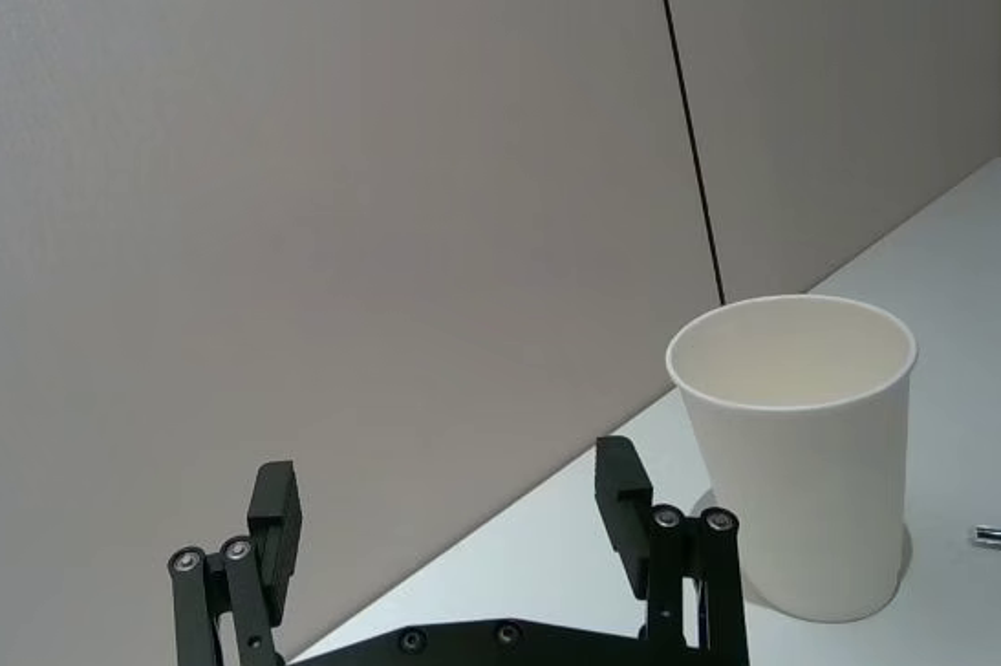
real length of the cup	13.0 centimetres
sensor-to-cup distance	31.2 centimetres
